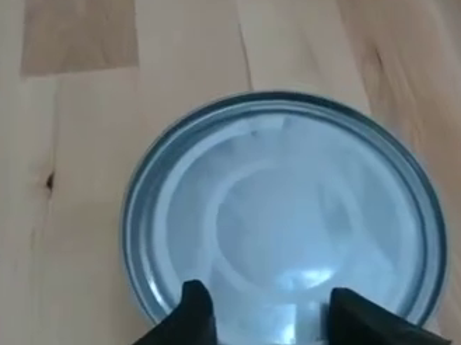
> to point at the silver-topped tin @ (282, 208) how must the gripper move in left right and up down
0.003 metres to the right and 0.018 metres up should do it.
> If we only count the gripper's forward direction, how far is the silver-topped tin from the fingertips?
That'd be 0.027 metres.
